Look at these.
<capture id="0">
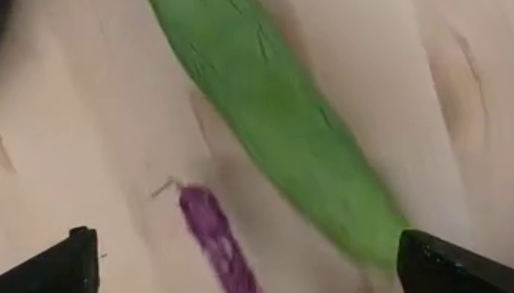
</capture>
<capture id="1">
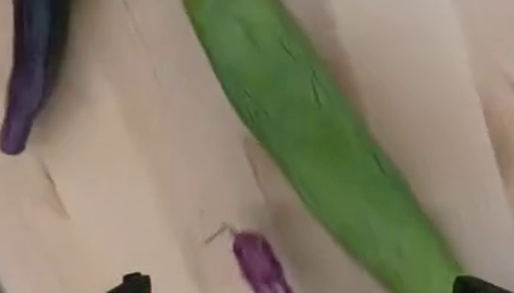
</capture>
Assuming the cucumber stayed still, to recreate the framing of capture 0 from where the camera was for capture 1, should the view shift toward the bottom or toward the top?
Toward the bottom.
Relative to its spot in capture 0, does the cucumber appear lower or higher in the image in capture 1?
Lower.
